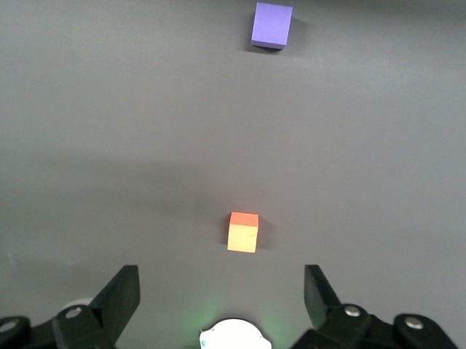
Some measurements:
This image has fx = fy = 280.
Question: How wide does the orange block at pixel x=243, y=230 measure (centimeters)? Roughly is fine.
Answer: 6

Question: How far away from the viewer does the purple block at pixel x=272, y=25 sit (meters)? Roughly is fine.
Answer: 0.48

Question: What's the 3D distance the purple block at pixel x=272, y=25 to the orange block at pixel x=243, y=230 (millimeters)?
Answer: 395

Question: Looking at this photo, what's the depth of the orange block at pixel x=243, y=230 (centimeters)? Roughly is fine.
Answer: 59

